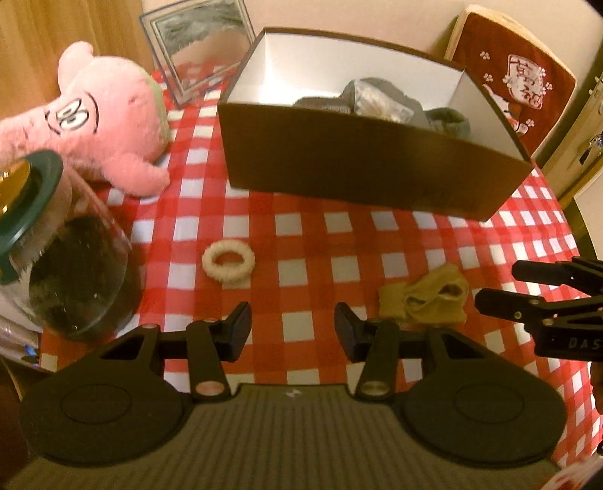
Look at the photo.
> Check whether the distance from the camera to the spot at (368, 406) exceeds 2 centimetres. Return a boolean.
true
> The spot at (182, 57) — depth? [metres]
approximately 0.348 metres
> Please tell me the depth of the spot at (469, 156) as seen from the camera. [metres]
approximately 0.227 metres
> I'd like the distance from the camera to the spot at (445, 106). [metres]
approximately 0.411 metres
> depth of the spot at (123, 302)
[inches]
approximately 8.1 inches
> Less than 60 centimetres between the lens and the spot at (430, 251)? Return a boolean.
true
